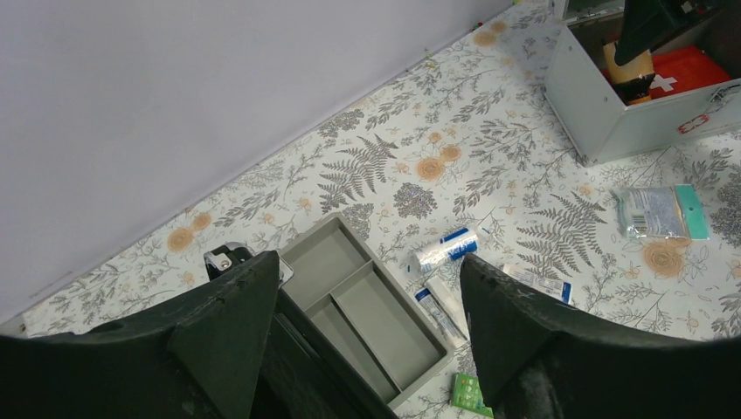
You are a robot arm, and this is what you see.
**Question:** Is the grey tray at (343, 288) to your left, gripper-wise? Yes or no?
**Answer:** yes

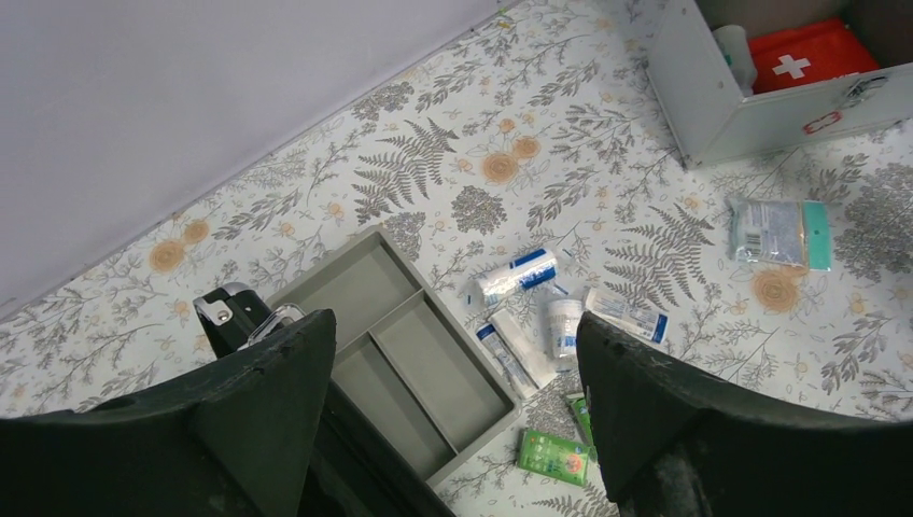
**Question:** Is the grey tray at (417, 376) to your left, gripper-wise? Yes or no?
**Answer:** yes

